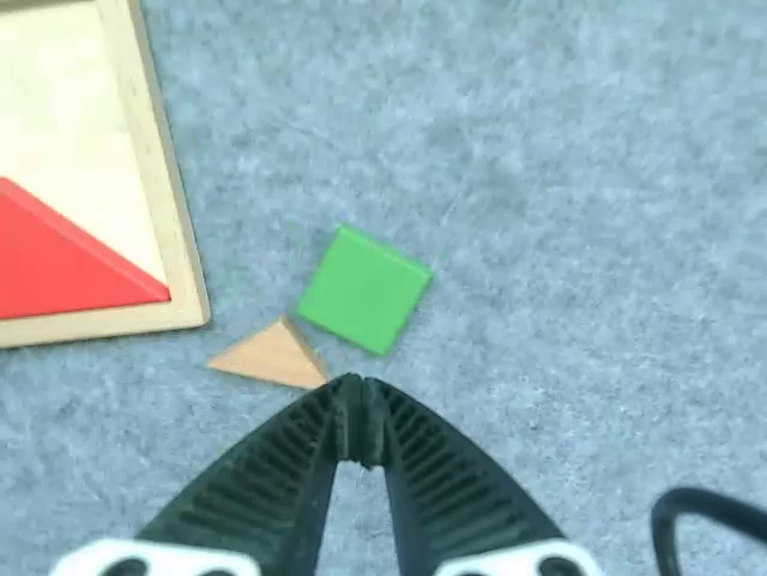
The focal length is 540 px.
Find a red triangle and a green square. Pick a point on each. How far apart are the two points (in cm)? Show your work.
Red triangle: at (56, 269), depth: about 18.3 cm
Green square: at (363, 293), depth: about 18.3 cm
Difference in the image plane: about 10.3 cm
Depth difference = 18.3 - 18.3 = 0.0 cm
Distance = sqrt(difference in the image plane^2 + depth difference^2) = sqrt(10.3^2 + 0.0^2) = 10.3 cm
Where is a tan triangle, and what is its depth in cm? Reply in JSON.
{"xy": [276, 354], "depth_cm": 19.0}
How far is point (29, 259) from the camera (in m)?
0.18
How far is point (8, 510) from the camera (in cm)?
21.9
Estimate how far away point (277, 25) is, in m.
0.17
